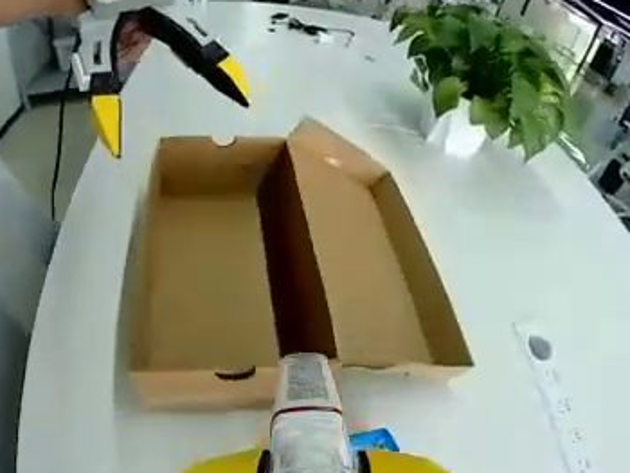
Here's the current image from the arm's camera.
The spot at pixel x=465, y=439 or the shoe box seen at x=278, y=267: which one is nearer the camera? the spot at pixel x=465, y=439
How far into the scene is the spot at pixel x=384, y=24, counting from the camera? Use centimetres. 156.7 centimetres
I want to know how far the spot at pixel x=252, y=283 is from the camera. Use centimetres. 40.1 centimetres
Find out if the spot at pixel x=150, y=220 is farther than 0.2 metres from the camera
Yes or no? yes
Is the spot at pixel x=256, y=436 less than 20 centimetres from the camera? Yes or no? no
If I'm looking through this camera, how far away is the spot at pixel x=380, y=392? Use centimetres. 34.1 centimetres
